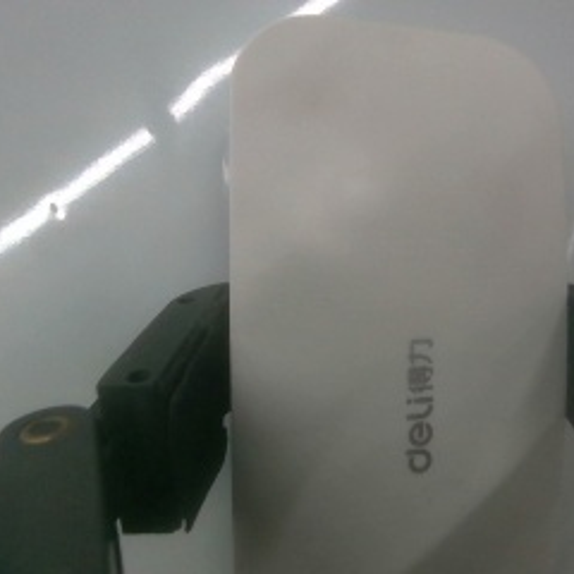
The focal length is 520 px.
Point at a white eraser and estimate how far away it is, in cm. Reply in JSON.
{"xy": [398, 214], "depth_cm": 9.1}
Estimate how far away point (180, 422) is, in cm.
7.2
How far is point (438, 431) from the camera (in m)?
0.090
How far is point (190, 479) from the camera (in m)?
0.075
